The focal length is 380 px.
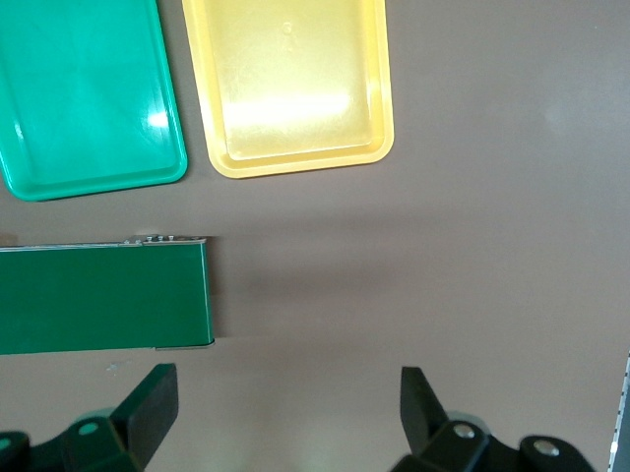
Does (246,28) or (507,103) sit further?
(507,103)

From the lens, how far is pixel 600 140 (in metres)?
0.59

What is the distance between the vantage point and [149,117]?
1.770 ft

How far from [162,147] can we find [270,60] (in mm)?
198

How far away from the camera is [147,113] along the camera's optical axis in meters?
0.54

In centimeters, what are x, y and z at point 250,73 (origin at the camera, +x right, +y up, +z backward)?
(-9.4, 23.2, -53.6)

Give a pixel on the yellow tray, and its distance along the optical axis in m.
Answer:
[289, 85], 0.542 m

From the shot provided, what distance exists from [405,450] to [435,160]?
20.40 inches

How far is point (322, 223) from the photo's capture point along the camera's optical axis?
0.59 metres

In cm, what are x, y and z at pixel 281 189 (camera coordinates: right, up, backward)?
(-5.5, 7.3, -57.4)

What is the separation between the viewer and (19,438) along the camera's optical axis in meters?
0.11

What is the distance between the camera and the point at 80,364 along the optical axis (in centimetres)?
61.2

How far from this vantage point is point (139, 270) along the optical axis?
0.52m

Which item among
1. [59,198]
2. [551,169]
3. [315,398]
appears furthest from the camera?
[315,398]

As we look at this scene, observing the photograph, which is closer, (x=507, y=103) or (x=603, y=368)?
(x=507, y=103)

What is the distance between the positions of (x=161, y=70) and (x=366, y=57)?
0.930 ft

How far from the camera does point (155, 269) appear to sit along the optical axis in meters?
0.52

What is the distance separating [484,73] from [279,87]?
0.30m
